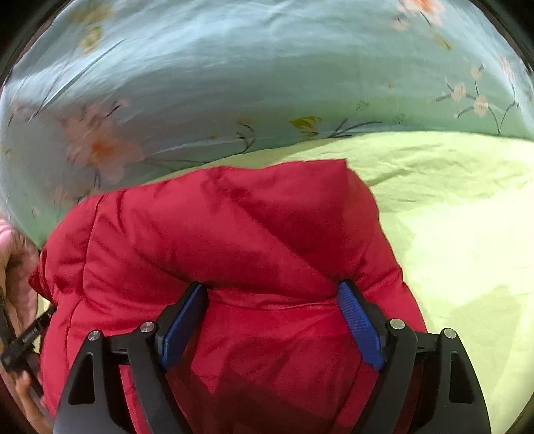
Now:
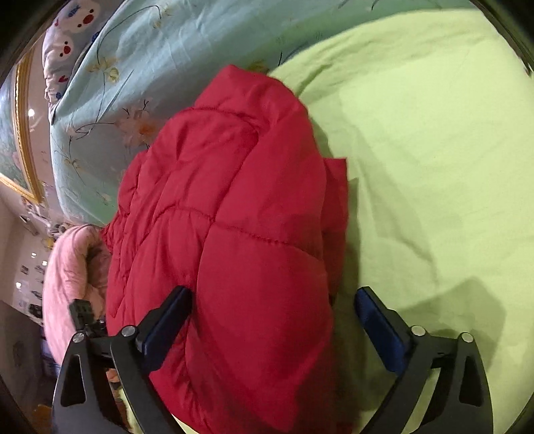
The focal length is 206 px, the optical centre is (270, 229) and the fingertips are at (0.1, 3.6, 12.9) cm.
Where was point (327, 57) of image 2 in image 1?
[409, 161]
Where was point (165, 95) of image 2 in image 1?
[151, 107]
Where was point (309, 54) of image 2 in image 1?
[388, 145]
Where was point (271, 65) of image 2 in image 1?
[321, 129]
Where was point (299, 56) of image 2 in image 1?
[373, 140]
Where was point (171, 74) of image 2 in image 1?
[180, 74]
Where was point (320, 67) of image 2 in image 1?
[398, 171]
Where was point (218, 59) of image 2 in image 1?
[269, 87]
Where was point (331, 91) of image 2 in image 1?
[398, 209]
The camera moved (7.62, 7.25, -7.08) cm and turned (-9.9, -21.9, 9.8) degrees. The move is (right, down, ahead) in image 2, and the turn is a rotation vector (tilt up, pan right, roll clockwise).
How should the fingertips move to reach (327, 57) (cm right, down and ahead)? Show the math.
Match in image 1: (409, 161)
Lens distortion: too large to triangulate
Depth by eye ≈ 13.7 cm
Right of the camera ≈ 5.4 cm
Down from the camera ≈ -16.0 cm
Offset = (right, down, depth) - fingertips = (5.4, -16.0, 13.7) - (0.1, 3.6, 12.9) = (5.3, -19.6, 0.8) cm
Is that point where the fingertips would close? no
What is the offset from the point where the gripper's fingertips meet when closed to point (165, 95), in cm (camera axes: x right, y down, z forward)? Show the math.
Match in image 1: (151, 107)
Lens distortion: too large to triangulate
Depth by eye ≈ 20.4 cm
Right of the camera ≈ -14.0 cm
Down from the camera ≈ -17.8 cm
Offset = (right, down, depth) - fingertips = (-14.0, -17.8, 20.4) - (0.1, 3.6, 12.9) = (-14.1, -21.4, 7.5) cm
Is that point where the fingertips would close? no
